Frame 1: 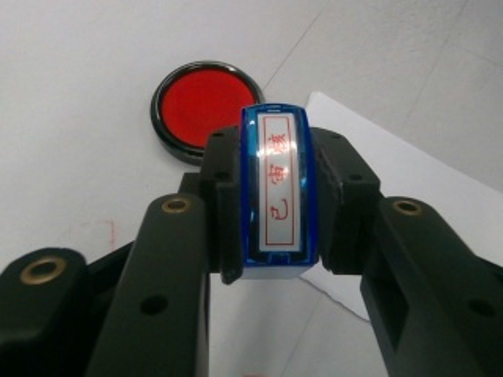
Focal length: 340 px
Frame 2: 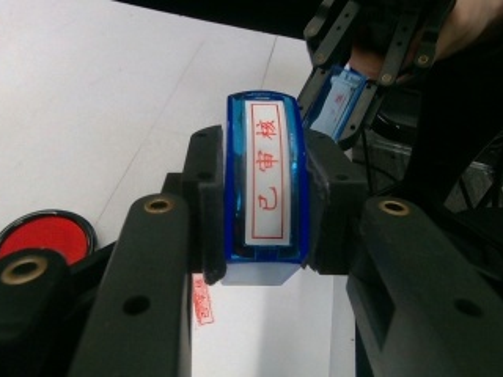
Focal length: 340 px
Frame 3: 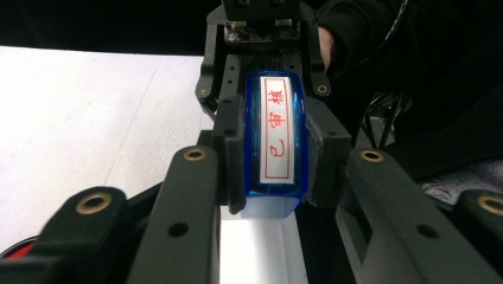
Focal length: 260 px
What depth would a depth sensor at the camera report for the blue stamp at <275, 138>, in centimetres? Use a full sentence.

From the viewpoint of this photo, the blue stamp at <275, 138> is 10.4 cm away.

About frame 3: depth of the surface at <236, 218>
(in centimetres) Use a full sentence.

In camera coordinates, the surface at <236, 218> has a depth of 25.5 cm.

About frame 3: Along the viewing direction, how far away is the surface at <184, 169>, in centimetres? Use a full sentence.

Measured from the camera, the surface at <184, 169> is 7.3 cm away.

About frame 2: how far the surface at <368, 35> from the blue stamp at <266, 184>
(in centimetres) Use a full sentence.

The real-world distance between the surface at <368, 35> and the blue stamp at <266, 184> is approximately 18.7 cm.

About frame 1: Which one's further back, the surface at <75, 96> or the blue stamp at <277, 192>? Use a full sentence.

Given the surface at <75, 96> and the blue stamp at <277, 192>, the farther one from the lens is the surface at <75, 96>.

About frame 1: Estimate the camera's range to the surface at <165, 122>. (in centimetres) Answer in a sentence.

The distance from the camera to the surface at <165, 122> comes out to 19.9 cm.

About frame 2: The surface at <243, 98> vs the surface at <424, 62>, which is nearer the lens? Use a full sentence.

Between the surface at <243, 98> and the surface at <424, 62>, the one more in the foreground is the surface at <243, 98>.

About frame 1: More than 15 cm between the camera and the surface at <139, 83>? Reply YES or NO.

YES

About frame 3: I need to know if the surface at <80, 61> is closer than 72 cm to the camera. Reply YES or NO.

YES

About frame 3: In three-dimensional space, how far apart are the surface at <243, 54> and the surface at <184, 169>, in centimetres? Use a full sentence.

A string stretched from the surface at <243, 54> to the surface at <184, 169> would measure 11.3 cm.

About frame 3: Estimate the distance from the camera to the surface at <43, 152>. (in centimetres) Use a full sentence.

In camera coordinates, the surface at <43, 152> has a depth of 29.7 cm.

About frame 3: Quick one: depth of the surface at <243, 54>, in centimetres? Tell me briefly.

The depth at the surface at <243, 54> is 16.6 cm.

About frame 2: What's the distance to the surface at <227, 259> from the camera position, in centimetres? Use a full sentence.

The surface at <227, 259> appears at a camera distance of 9.6 cm.

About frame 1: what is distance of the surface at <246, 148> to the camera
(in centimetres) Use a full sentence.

The estimated depth of the surface at <246, 148> from the camera is 10.4 cm.

